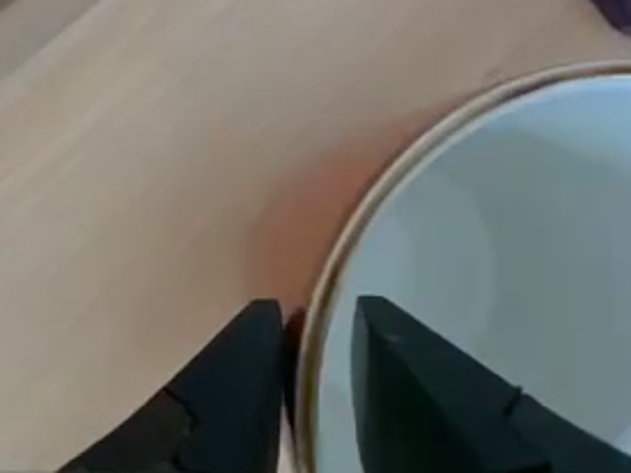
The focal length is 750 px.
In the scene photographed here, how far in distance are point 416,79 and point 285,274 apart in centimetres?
7.1

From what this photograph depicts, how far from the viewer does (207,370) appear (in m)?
0.079

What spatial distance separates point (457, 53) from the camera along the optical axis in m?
0.228

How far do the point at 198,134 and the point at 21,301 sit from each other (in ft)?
0.226

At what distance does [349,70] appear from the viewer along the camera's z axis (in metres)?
0.221

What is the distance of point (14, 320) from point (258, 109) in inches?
3.61

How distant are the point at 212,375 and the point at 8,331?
0.148 m

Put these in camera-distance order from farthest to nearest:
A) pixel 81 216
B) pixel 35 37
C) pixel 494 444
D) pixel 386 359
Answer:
pixel 35 37 → pixel 81 216 → pixel 386 359 → pixel 494 444

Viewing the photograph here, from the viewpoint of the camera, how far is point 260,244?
218 mm

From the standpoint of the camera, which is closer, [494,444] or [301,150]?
[494,444]

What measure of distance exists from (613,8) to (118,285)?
0.171 metres

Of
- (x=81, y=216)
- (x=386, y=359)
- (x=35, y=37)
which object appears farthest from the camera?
(x=35, y=37)

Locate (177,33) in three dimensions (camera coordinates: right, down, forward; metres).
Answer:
(-0.040, -0.058, 0.208)

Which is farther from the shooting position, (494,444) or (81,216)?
(81,216)

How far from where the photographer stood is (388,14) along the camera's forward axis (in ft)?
0.729

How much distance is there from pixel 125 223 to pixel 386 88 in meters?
0.087

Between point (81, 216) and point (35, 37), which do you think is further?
point (35, 37)

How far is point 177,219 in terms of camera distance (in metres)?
0.212

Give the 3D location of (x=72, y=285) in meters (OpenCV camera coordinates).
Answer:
(-0.069, 0.014, 0.207)

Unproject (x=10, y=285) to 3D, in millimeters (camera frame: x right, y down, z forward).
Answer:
(-86, 14, 203)

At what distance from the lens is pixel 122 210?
0.208m

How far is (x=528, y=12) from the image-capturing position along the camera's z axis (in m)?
0.232

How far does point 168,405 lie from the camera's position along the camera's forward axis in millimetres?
71
